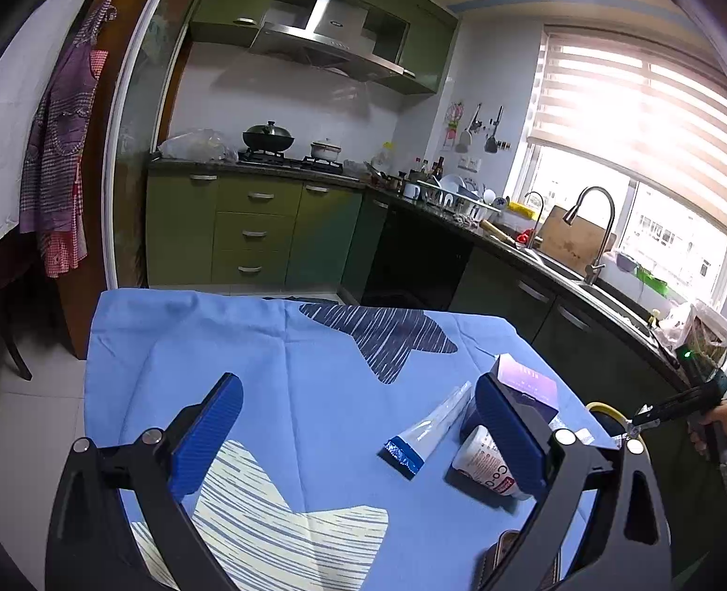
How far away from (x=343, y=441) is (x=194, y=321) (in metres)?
0.204

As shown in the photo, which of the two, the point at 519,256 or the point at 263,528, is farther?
the point at 519,256

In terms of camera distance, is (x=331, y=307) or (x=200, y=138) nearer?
(x=331, y=307)

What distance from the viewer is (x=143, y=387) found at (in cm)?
20.0

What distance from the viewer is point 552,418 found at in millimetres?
214

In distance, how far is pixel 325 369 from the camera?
304 mm

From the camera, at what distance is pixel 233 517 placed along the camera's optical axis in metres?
0.139

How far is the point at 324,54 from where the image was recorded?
52.23 inches

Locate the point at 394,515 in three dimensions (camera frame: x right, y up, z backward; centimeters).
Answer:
(2.4, -16.8, -17.3)

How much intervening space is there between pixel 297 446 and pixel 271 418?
0.114ft

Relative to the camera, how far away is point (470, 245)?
108.5cm

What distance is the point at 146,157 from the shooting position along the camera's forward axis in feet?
3.416

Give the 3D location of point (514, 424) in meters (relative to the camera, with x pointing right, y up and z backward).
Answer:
(0.047, -0.040, -0.075)

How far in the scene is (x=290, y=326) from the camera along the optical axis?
1.095 feet

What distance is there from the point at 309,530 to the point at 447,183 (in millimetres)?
1718

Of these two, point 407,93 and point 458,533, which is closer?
point 458,533

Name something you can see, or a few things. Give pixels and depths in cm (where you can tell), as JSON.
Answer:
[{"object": "purple box", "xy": [530, 384], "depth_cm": 23.9}, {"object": "brown plastic tray", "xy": [501, 553]}, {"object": "flattened tube", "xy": [431, 426], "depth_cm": 24.5}, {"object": "blue tablecloth", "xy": [290, 356], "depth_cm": 30.2}, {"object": "white bottle", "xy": [483, 464], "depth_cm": 19.6}, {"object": "sink", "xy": [591, 271], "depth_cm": 95.5}]

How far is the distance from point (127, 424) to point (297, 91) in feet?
7.017
